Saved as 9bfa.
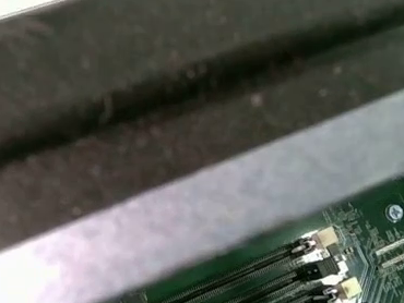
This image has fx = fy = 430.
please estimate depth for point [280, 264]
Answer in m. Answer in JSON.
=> {"estimate_m": 0.169}
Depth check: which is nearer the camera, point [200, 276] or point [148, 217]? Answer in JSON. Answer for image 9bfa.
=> {"estimate": "point [148, 217]"}
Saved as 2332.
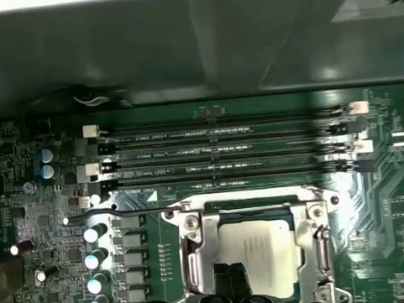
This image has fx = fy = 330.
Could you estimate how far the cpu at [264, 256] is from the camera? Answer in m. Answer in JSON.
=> {"estimate_m": 0.182}
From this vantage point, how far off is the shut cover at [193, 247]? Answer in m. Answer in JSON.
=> {"estimate_m": 0.188}
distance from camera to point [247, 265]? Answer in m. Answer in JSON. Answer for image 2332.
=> {"estimate_m": 0.182}
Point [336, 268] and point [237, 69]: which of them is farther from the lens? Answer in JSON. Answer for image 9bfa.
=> {"estimate": "point [336, 268]"}
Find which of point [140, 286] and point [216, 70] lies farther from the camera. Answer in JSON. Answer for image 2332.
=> {"estimate": "point [140, 286]"}
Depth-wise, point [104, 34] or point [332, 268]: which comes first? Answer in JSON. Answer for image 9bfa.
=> {"estimate": "point [104, 34]"}
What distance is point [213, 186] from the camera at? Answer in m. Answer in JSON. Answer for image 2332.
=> {"estimate_m": 0.191}
